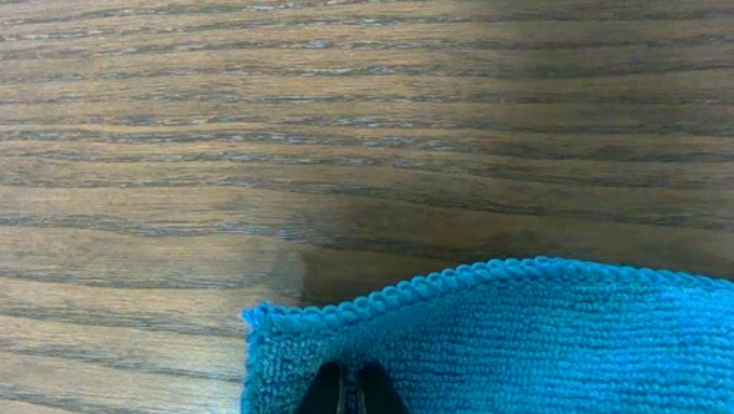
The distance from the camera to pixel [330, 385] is eighty-one millimetres.
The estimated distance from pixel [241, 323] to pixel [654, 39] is one hundred three millimetres.
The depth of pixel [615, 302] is ninety millimetres.
